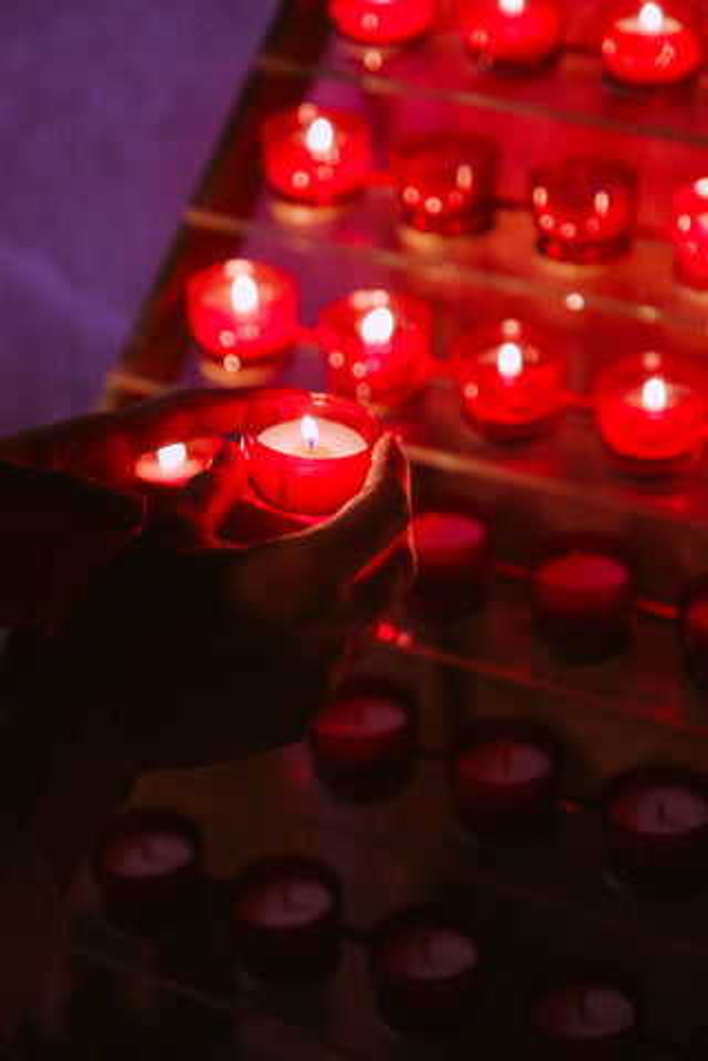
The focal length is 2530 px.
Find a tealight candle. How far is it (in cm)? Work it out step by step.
Pixel: (308, 449)
Edges: (246, 449), (370, 449)
Size in the image = 370 − 246 = 124 px
Physical size ≈ 5.2 cm
Depth = focal length × physical size / size in the image = 2530 × 5.2 / 124 = 106.1 cm
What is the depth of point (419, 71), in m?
1.293
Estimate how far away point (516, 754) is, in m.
1.308
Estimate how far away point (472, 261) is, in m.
1.257
